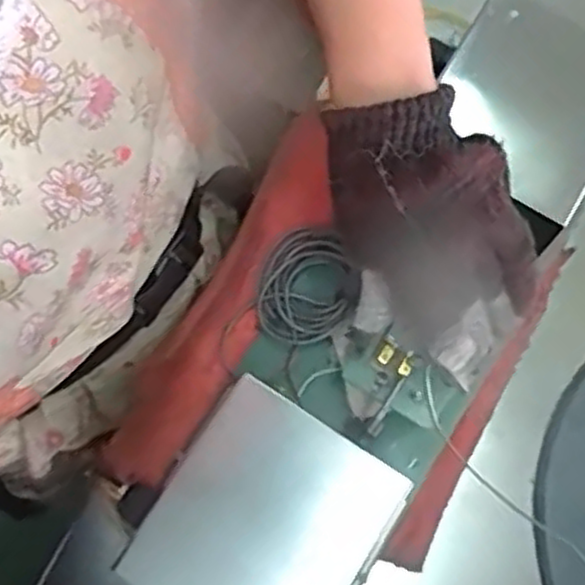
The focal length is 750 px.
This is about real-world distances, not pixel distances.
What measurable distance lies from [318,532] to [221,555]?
79mm

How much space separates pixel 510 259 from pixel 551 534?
7.41 inches

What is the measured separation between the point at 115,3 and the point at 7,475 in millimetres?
365

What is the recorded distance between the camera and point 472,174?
381mm

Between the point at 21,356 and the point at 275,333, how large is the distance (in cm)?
22.6

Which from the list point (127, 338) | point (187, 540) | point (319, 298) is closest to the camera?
point (127, 338)

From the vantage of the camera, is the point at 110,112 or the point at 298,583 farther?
the point at 298,583

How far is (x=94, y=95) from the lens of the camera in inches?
11.08

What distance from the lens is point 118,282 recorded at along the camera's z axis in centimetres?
35.2

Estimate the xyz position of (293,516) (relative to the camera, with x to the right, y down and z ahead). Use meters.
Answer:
(0.001, 0.180, 0.604)

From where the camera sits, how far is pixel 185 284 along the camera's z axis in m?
0.451

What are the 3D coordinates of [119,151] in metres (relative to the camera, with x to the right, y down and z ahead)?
(-0.069, -0.056, 0.300)

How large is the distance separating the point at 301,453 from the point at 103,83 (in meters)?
0.408

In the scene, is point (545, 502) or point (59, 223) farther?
point (545, 502)

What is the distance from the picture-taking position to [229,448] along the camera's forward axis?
0.617 metres

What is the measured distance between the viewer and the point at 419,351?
425mm

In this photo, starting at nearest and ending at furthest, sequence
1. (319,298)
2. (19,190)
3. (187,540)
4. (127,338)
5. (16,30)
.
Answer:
(16,30) < (19,190) < (127,338) < (319,298) < (187,540)

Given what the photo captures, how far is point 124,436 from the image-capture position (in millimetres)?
471

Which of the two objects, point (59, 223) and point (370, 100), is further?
point (370, 100)

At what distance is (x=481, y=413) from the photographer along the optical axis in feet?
1.618

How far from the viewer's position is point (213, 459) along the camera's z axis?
61.2 centimetres

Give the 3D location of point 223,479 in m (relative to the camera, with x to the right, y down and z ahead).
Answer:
(-0.056, 0.151, 0.608)

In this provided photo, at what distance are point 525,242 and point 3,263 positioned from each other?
0.270 m
